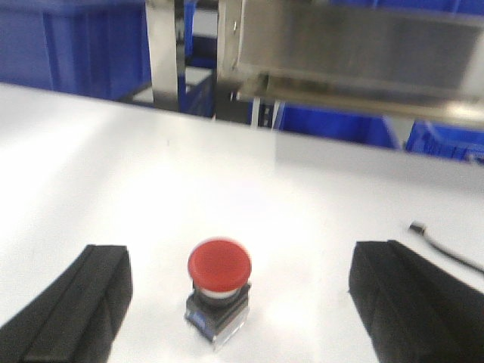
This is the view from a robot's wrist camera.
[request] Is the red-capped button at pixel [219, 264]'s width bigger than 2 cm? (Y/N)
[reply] Y.
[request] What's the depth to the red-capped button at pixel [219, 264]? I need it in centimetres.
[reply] Around 20.5 cm.
